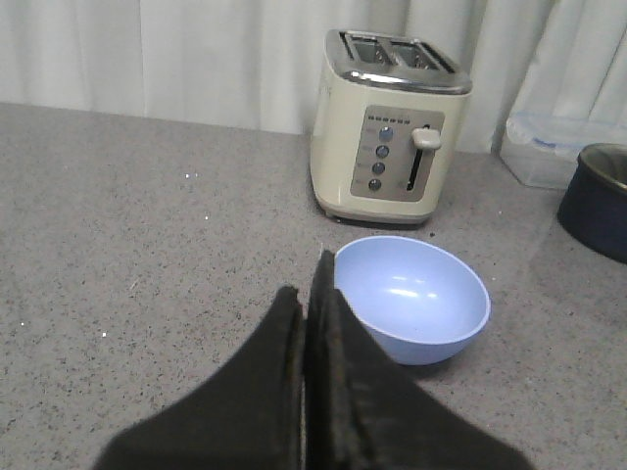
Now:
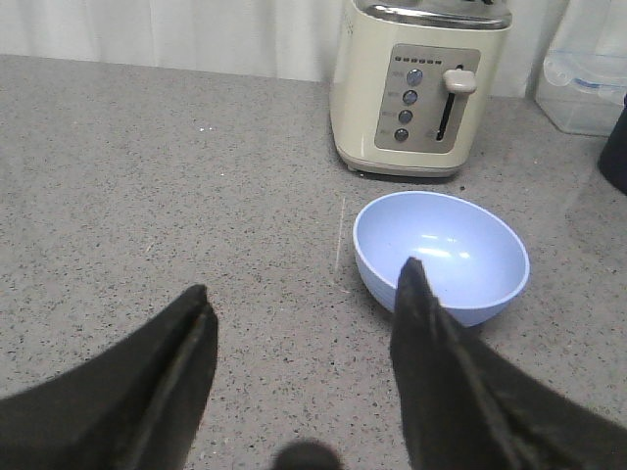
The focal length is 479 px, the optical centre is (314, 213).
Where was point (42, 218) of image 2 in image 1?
[30, 256]
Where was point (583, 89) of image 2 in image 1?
[541, 148]
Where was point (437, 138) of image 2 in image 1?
[407, 188]
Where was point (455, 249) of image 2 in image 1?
[423, 290]
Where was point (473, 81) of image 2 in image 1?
[439, 139]
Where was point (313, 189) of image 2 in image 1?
[293, 233]
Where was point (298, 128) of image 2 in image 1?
[279, 177]
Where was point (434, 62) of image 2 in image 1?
[403, 121]
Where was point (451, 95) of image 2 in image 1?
[419, 151]
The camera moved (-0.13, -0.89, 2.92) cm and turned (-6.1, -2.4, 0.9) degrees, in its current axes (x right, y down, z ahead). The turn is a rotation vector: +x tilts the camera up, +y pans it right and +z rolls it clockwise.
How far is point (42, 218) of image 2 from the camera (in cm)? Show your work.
In image 1: (30, 256)
Lens distortion: small
With the camera's turn undone = (30, 256) rotated by (6.1, 2.4, -0.9) degrees = (58, 209)
Shift in x = 58 - 42 = 16 px
Pixels from centre = 58 - 314 = -256 px
Depth = (focal length · move right - pixels from centre · move ahead) / shift = (479 · (-0.13) - (-256) · 2.92) / 16 = (-62.27 - (-747.52)) / 16 = 685.25 / 16 = 42.8 cm
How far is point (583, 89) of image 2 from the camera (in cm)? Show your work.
In image 1: (541, 148)
Lens distortion: small
With the camera's turn undone = (541, 148) rotated by (6.1, 2.4, -0.9) degrees = (570, 89)
Shift in x = 570 - 583 = -13 px
Pixels from centre = 570 - 314 = 256 px
Depth = (focal length · move right - pixels from centre · move ahead) / shift = (479 · (-0.13) - 256 · 2.92) / (-13) = (-62.27 - 747.52) / (-13) = -809.79 / (-13) = 62.3 cm
